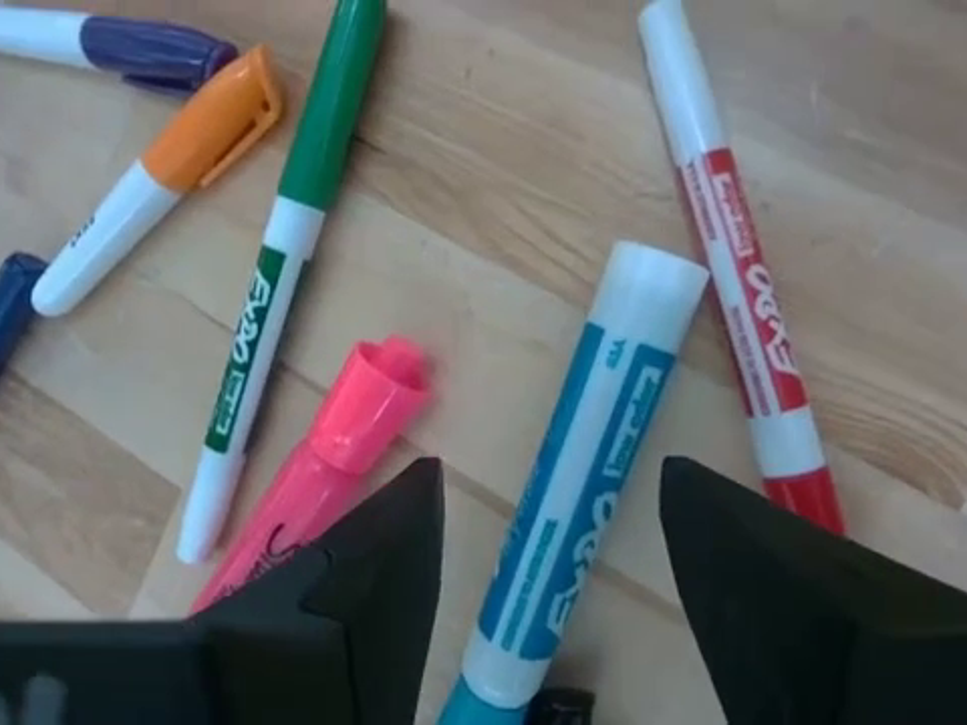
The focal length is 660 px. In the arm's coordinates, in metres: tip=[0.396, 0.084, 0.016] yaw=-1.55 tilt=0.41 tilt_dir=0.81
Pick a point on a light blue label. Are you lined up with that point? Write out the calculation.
Light blue label: at (607, 393)
Spot straight below the gripper: (564, 461)
Gap right in the image: about 0.007 m
Gap up in the image: about 0.013 m
Image right, in the arm's axes = (cos(yaw), sin(yaw)) = (cos(-1.55), sin(-1.55)) = (0.021, -1.000)
Image up, in the arm's axes = (-sin(yaw), cos(yaw)) = (1.000, 0.021)
Move = gap right * image right + gap up * image up = 0.007 * (0.021, -1.000) + 0.013 * (1.000, 0.021) = (0.013, -0.007) m
New position = tip + move = (0.396, 0.084) + (0.013, -0.007) = (0.409, 0.077) m
Distance to move = sqrt(0.013^2 + (-0.007)^2) = 0.015 m
Lined up (within 0.02 m)? 0.015 < 0.02, so yes
